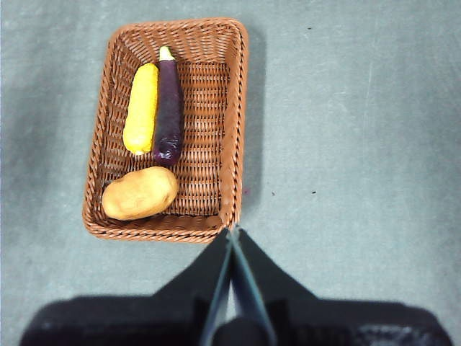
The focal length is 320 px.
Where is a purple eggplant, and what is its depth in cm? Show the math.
Pixel: (169, 108)
Edge pixels: (166, 166), (172, 59)
Span in the image = √((172 − 166)² + (166 − 59)²) = 107 px
True span ≈ 15.0 cm
Depth = focal length × true span ÷ span in the image = 320 × 15.0 ÷ 107 = 44.9 cm
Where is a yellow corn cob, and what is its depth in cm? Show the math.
Pixel: (142, 107)
Edge pixels: (128, 106), (156, 110)
Span in the image = √((156 − 128)² + (110 − 106)²) = 28 px
True span ≈ 3.7 cm
Depth = focal length × true span ÷ span in the image = 320 × 3.7 ÷ 28 = 42.3 cm
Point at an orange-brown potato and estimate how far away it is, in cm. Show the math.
Pixel: (140, 192)
Edge pixels: (101, 203), (178, 184)
Span in the image = √((178 − 101)² + (203 − 184)²) = 79 px
True span ≈ 9.2 cm
Depth = focal length × true span ÷ span in the image = 320 × 9.2 ÷ 79 = 37.3 cm
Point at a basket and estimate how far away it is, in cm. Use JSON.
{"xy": [234, 122], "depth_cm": 40.1}
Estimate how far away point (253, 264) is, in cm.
9.6
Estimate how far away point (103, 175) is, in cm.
41.6
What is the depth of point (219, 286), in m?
0.085
